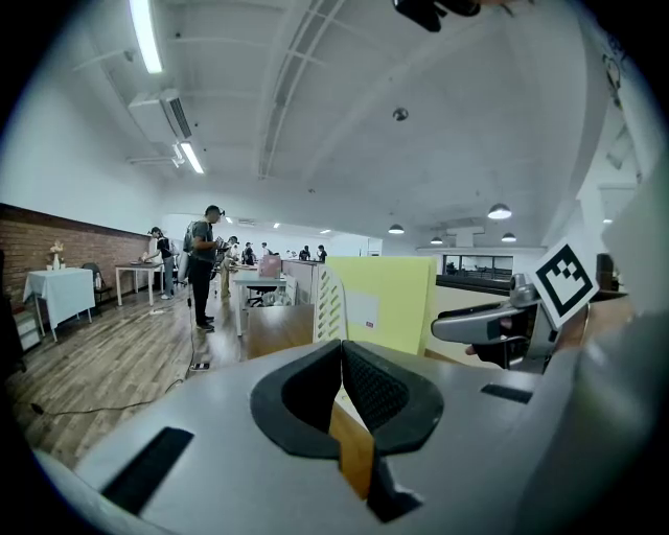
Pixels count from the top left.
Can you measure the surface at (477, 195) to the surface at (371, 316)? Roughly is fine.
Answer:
Measured point to point, the surface at (477, 195) and the surface at (371, 316) are 622 centimeters apart.
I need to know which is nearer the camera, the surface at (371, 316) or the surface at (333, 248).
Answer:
In the depth comparison of the surface at (371, 316) and the surface at (333, 248), the closer one is the surface at (371, 316).
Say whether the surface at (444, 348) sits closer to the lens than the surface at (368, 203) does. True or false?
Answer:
True
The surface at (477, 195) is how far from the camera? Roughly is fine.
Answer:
Seen from the camera, the surface at (477, 195) lies at a depth of 385 centimeters.
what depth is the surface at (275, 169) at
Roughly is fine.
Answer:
From the viewpoint of this photo, the surface at (275, 169) is 374 centimeters away.
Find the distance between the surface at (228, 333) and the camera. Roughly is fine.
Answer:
As far as I can tell, the surface at (228, 333) is 181 centimeters from the camera.
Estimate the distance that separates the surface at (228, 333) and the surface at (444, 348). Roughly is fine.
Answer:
Taking depth into account, the surface at (228, 333) and the surface at (444, 348) are 238 centimeters apart.
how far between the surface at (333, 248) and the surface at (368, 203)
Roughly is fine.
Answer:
A string stretched from the surface at (333, 248) to the surface at (368, 203) would measure 199 centimeters.
